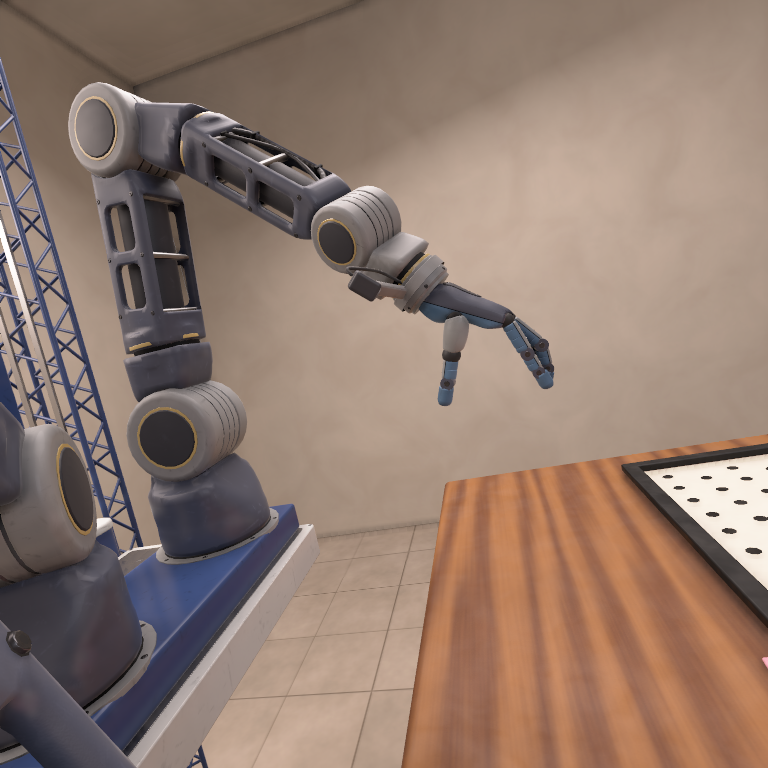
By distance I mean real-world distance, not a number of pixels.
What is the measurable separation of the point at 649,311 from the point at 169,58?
270.9cm

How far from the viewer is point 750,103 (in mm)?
2109

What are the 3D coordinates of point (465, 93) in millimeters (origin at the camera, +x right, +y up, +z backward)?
(393, 1399, -2309)

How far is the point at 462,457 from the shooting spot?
2.59 meters

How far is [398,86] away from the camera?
2358 mm

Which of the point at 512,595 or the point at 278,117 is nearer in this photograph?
the point at 512,595

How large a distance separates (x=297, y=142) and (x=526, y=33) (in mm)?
1200

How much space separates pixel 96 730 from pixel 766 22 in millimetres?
3056

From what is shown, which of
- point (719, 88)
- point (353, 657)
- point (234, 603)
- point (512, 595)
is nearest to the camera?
point (234, 603)

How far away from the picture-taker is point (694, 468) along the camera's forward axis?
0.88 metres

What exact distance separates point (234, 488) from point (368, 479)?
2.13m

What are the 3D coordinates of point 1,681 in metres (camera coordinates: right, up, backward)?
(-0.067, -0.052, -0.084)

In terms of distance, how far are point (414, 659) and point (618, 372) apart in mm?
1635

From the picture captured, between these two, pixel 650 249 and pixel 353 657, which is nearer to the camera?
pixel 353 657

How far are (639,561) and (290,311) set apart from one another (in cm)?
226.0

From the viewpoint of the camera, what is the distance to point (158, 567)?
0.58 metres

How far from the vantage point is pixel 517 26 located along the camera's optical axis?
2225 mm

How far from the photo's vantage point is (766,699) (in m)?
0.41

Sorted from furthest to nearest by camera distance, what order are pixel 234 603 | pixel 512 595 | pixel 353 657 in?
pixel 353 657, pixel 512 595, pixel 234 603

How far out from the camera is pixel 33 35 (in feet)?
6.55

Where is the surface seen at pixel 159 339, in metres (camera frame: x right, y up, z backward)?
(-0.270, 0.054, -0.577)

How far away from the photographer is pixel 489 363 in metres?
2.48

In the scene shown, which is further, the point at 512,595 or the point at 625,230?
the point at 625,230
